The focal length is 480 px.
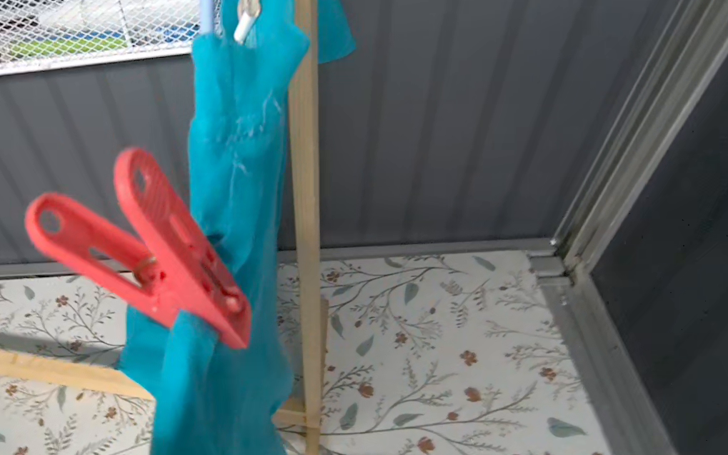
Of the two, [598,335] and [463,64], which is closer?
[463,64]

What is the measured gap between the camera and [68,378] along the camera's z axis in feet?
1.571

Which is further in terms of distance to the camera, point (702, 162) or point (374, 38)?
point (702, 162)

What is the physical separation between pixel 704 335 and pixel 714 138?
166 millimetres

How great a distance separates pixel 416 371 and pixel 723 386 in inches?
9.95

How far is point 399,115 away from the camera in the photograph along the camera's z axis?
0.555 m

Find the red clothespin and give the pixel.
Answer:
(147, 253)

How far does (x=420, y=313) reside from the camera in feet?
1.996

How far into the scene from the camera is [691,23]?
0.518m

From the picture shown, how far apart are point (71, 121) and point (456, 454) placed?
522 millimetres

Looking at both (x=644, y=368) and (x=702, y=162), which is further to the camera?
(x=644, y=368)

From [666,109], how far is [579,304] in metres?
0.216

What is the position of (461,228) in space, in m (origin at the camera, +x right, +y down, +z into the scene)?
(0.115, 0.003, 0.698)

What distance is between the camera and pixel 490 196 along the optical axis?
66.2 cm

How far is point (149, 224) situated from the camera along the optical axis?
0.083m

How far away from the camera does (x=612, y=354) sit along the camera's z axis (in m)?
0.639

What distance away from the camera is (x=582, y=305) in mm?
679

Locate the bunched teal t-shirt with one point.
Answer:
(215,423)

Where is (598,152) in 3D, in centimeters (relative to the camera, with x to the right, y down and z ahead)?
(24.3, -7.6, 63.9)
